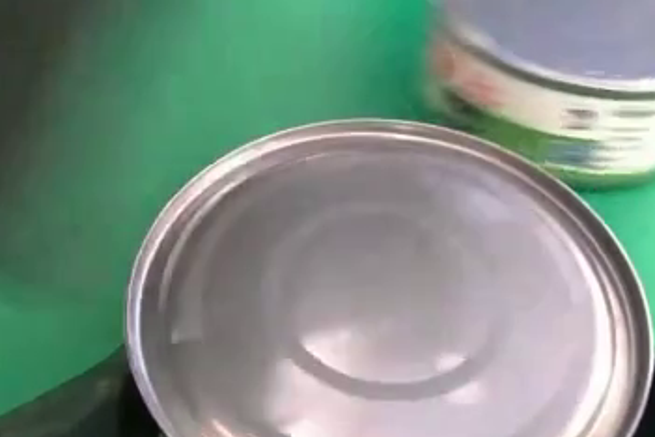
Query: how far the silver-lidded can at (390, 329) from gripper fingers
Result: 1.6 cm.
